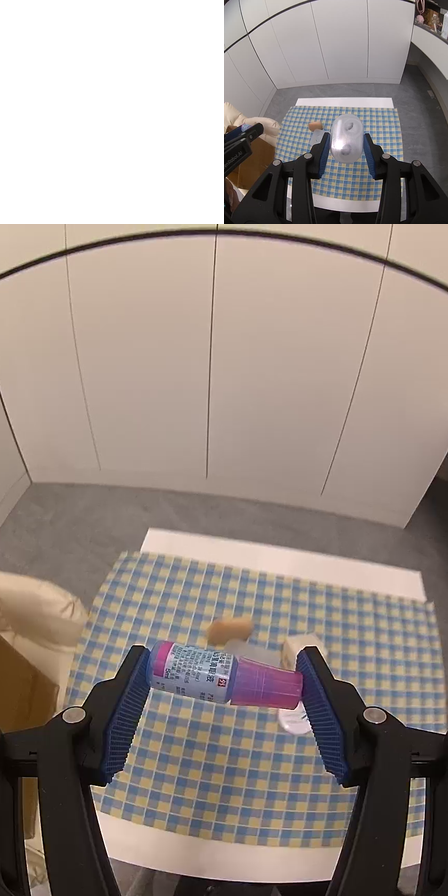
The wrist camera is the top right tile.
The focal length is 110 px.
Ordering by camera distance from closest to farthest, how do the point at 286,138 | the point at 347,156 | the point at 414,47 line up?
the point at 347,156 < the point at 286,138 < the point at 414,47

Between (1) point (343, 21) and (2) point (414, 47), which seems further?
(2) point (414, 47)

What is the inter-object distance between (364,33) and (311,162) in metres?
1.031

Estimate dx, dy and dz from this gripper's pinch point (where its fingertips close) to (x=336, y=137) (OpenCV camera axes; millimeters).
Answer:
(-12, -1, 1)

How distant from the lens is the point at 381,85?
1182 millimetres

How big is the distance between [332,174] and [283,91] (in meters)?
1.424

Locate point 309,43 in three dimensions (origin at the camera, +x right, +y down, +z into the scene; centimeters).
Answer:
(-27.6, -68.1, 88.4)

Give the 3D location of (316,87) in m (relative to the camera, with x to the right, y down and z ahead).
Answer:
(-0.250, -0.315, 1.346)

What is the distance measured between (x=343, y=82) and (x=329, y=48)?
0.489 metres

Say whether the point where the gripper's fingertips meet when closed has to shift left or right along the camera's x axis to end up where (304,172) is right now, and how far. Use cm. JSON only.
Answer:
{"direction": "left", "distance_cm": 3.5}

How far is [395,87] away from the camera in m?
1.134

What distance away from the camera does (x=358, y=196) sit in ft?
0.975

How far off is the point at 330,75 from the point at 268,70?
2.963 ft

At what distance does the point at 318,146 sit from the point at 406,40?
3.757 ft

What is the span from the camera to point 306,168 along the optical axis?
0.222 ft

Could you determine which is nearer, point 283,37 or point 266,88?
point 283,37

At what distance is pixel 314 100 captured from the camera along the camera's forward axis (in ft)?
1.944

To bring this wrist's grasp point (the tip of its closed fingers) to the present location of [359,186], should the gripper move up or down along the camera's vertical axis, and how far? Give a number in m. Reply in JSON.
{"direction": "down", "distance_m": 0.249}

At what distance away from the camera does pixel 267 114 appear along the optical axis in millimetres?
1258

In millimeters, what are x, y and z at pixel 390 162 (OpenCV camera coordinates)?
(42, 40, 68)

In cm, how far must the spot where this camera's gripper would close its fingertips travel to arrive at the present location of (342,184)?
32.0

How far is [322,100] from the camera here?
585 millimetres

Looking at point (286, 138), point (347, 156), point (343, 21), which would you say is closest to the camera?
point (347, 156)

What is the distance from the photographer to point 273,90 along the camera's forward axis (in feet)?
4.685

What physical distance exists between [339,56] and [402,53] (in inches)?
26.27

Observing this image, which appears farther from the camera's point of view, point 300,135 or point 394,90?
point 394,90

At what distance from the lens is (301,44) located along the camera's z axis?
2.918 feet
